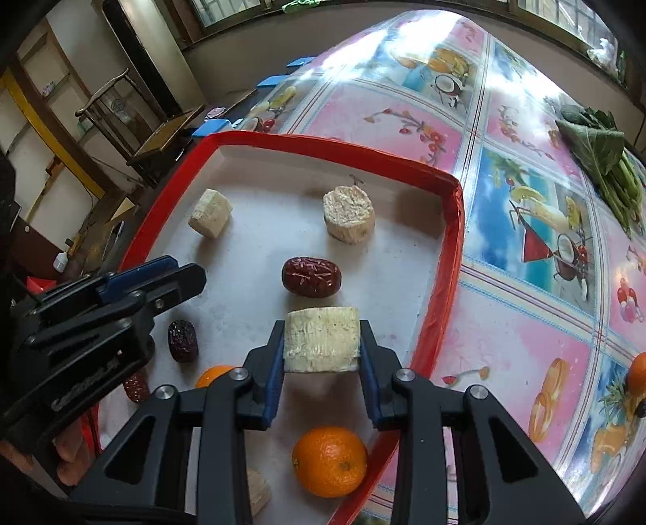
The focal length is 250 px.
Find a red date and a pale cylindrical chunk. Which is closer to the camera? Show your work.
Red date: at (312, 278), depth ≈ 12.6 cm
Pale cylindrical chunk: at (321, 347), depth ≈ 9.4 cm
Depths: 9.4 < 12.6
Answer: pale cylindrical chunk
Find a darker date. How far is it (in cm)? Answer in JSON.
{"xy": [183, 340], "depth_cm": 12.6}
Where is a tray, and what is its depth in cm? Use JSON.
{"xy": [452, 226], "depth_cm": 12.3}
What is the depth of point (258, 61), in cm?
105.6
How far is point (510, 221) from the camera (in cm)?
13.9
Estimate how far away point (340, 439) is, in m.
0.085
